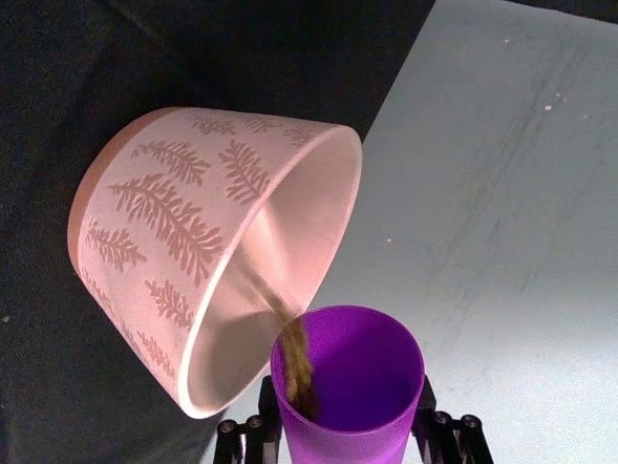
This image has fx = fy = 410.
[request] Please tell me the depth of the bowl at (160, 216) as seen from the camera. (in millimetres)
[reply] That's 133 millimetres.
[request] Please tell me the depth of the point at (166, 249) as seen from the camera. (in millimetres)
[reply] That's 129 millimetres.
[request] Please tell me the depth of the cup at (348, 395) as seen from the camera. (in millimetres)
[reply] That's 168 millimetres.
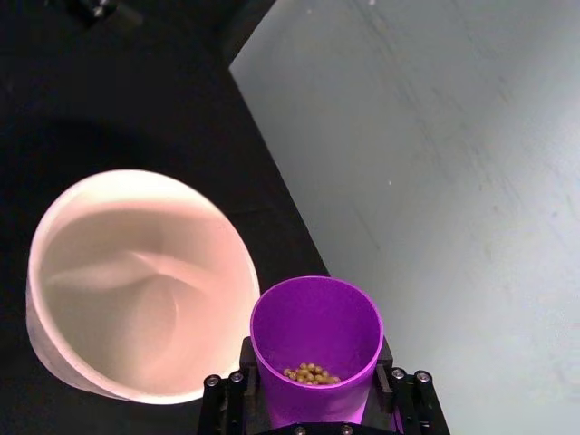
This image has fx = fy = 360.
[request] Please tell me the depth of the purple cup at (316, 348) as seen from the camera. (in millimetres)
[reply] That's 169 millimetres.
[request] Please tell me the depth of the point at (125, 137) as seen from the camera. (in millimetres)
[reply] That's 324 millimetres.
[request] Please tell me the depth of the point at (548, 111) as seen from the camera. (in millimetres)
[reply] That's 553 millimetres.
